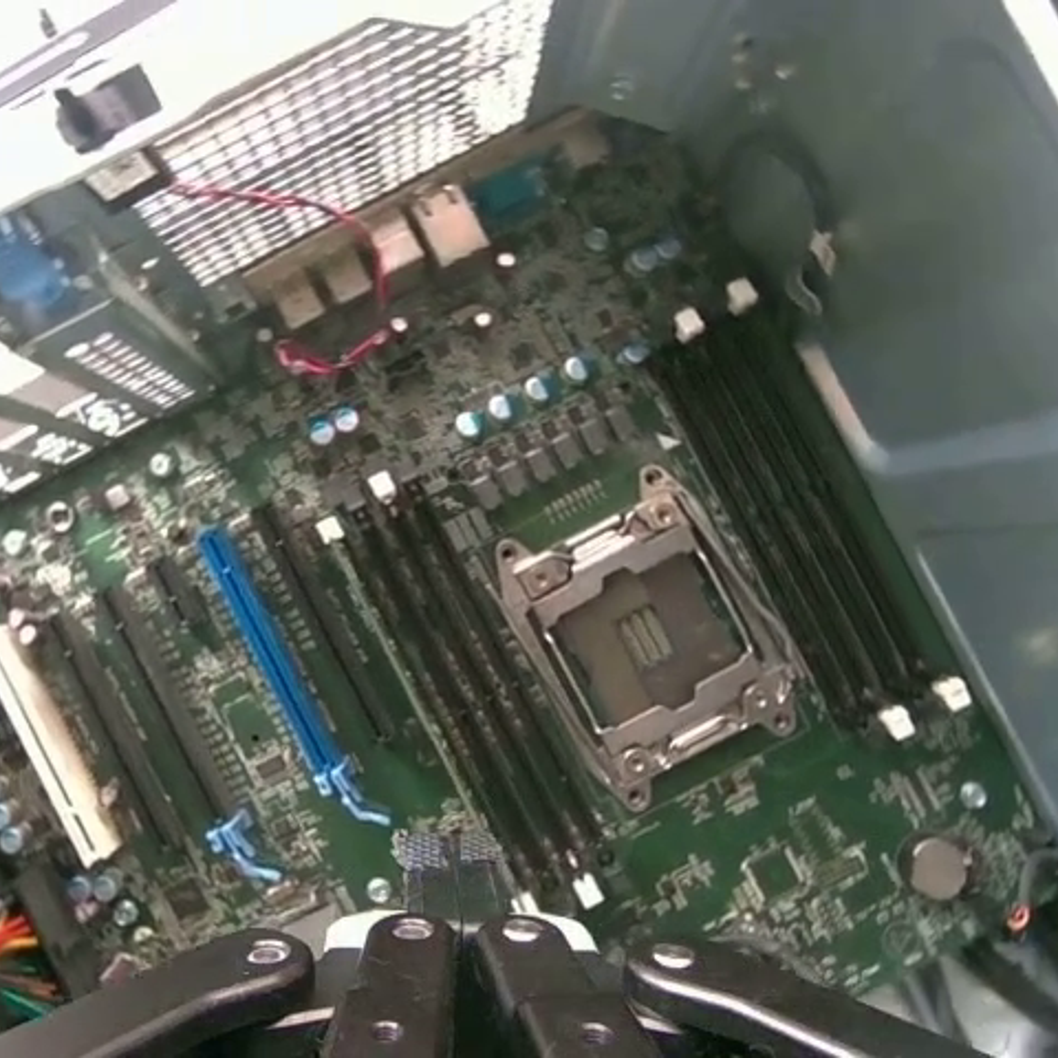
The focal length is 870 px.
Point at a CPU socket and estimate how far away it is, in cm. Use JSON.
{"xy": [655, 644], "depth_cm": 29.9}
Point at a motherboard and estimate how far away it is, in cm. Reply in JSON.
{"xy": [536, 594], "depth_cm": 29.7}
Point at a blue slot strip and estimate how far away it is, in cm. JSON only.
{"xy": [331, 772], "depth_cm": 29.0}
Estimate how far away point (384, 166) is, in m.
0.252
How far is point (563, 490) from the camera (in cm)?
30.3
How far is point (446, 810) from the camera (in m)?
0.301
